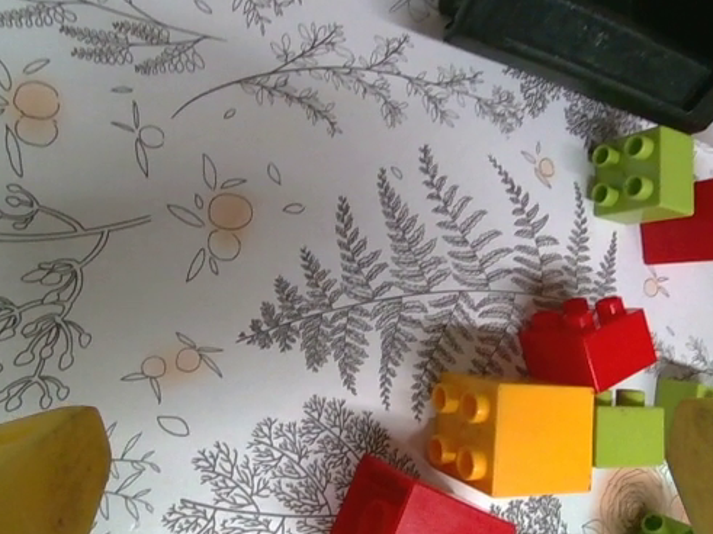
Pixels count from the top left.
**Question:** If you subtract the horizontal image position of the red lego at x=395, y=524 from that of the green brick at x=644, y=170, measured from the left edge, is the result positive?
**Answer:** yes

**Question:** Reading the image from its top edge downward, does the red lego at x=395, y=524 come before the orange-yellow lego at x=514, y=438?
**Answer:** no

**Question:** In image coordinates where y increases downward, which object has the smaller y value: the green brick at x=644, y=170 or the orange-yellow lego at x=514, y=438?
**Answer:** the green brick

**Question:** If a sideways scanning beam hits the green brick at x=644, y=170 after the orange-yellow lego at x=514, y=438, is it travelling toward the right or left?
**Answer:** right

